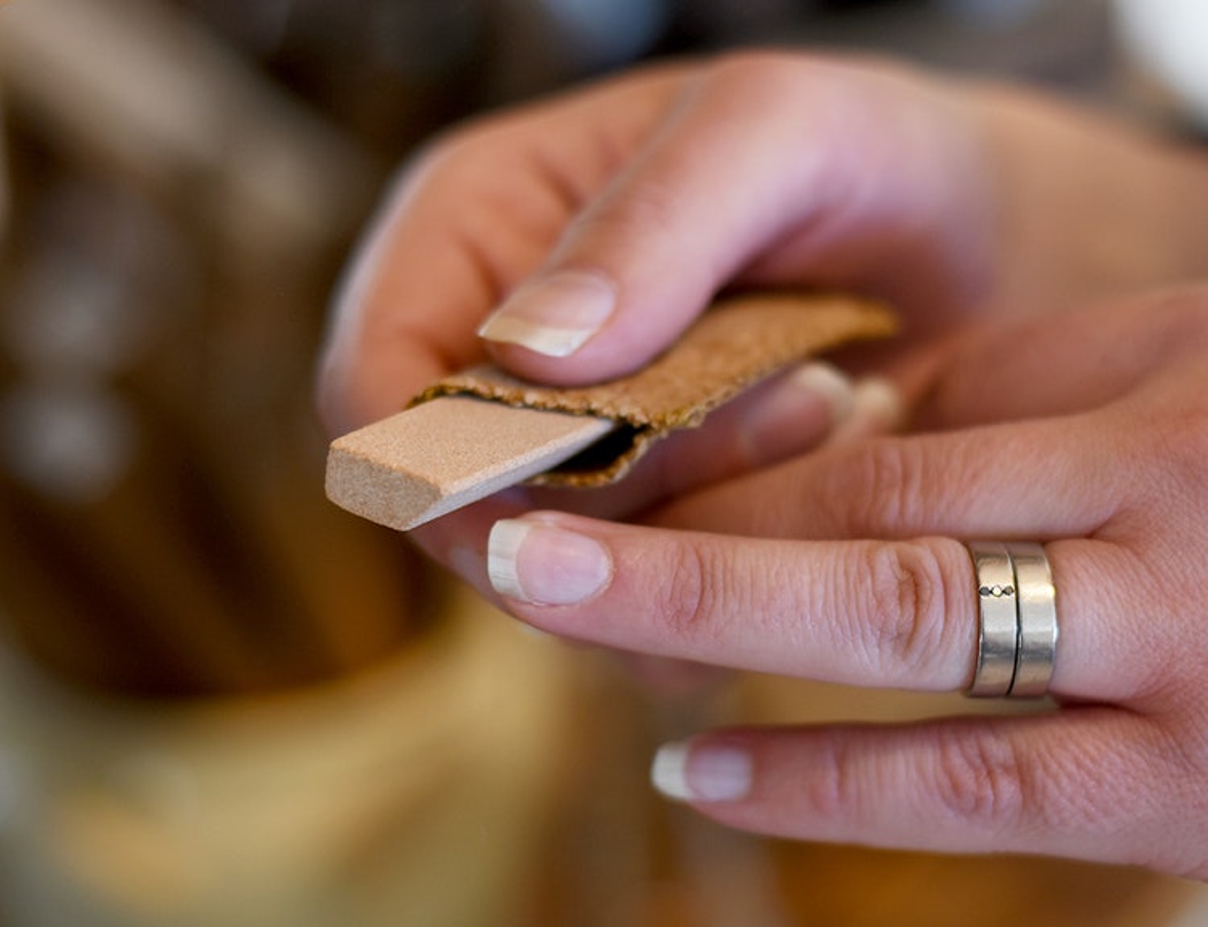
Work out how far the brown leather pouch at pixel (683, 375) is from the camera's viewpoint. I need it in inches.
The depth is 8.7 in.
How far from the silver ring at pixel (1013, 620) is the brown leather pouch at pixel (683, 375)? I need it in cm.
Roughly 5.3 cm.
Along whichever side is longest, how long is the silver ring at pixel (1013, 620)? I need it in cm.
About 1.9 cm.
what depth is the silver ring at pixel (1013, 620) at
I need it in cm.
20.3 cm.
